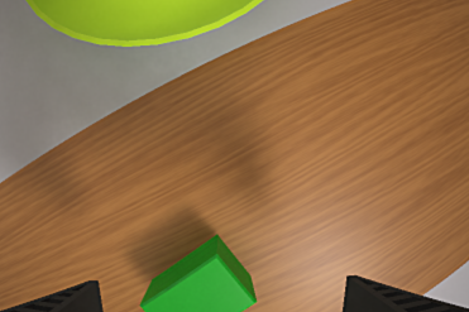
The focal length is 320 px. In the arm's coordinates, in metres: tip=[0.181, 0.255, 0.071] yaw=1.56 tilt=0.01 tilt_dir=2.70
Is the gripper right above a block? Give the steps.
Block: pixel (199, 293)
Where the gripper would land: (222, 275)
Offset right in the image ≈ -0.012 m
Offset up in the image ≈ -0.009 m
Image right, in the arm's axes = (cos(yaw), sin(yaw)) = (cos(1.56), sin(1.56)) = (0.011, 1.000)
Image up, in the arm's axes = (-sin(yaw), cos(yaw)) = (-1.000, 0.011)
Move = offset right · image right + offset up · image up = -0.012 · (0.011, 1.000) + (-0.009) · (-1.000, 0.011) = (0.009, -0.012) m
Target = tip + move = (0.181, 0.255) + (0.009, -0.012) = (0.190, 0.243) m
Distance to move = √(0.009² + (-0.012)²) = 0.015 m
Lined up (within 0.02 m)? 0.015 < 0.02, so yes
